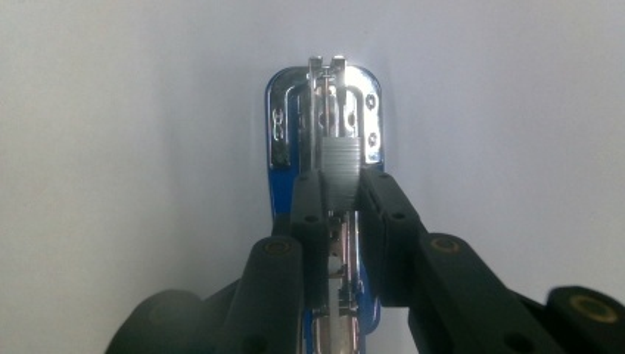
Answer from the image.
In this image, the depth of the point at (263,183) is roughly 16 centimetres.
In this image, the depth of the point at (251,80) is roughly 16 centimetres.
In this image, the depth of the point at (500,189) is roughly 16 centimetres.
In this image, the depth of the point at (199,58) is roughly 16 centimetres.
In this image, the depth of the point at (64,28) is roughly 16 centimetres.
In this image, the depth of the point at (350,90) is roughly 14 centimetres.
